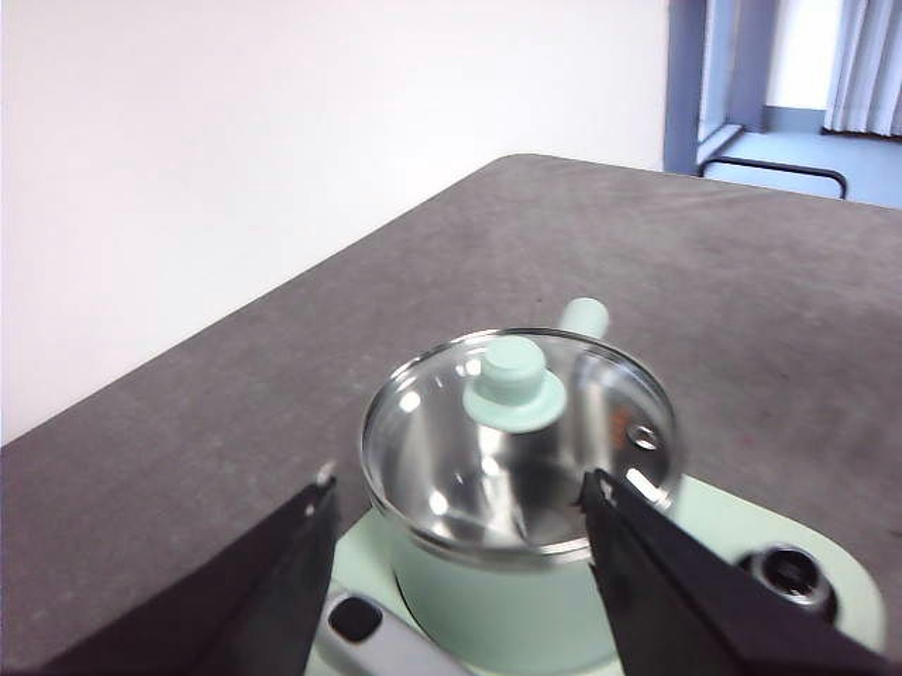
The gap between the jaw tips and the mint-green knob seen at column 515, row 395 is about 18 cm.
